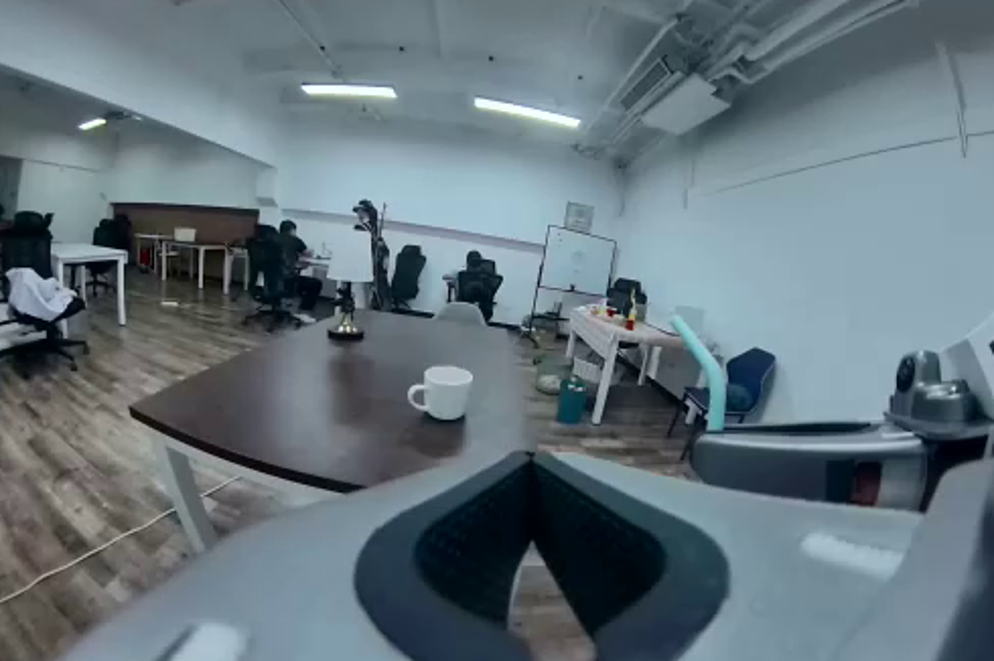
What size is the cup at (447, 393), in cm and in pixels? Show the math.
Real size ≈ 11.1 cm
Edges: (413, 386), (467, 397)
Size in pixels = √((467 − 413)² + (397 − 386)²) = 55 px
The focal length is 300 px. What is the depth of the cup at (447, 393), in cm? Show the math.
Depth = focal length × real size / size in pixels = 300 × 11.1 / 55 = 60.5 cm
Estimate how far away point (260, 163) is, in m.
3.570
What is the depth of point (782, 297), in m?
1.772
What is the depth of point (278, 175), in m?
3.870
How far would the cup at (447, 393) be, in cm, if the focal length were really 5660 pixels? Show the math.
Depth = focal length × real size / size in pixels = 5660 × 11.1 / 55 = 1142.3 cm
